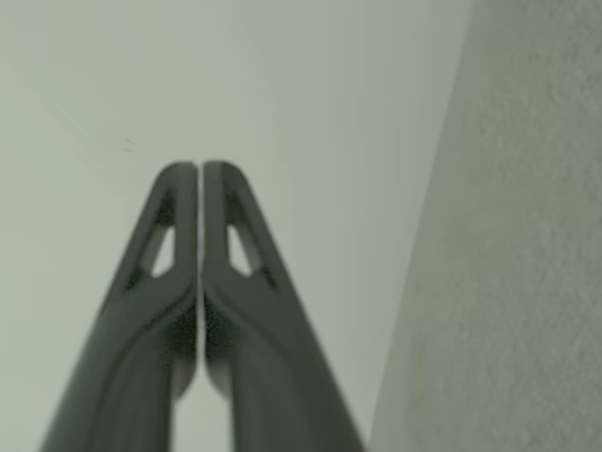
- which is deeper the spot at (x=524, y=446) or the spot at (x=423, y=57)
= spot at (x=423, y=57)
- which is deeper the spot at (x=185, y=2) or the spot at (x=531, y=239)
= spot at (x=185, y=2)
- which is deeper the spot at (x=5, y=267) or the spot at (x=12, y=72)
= spot at (x=5, y=267)
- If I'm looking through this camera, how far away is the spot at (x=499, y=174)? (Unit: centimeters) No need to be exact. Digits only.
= 34
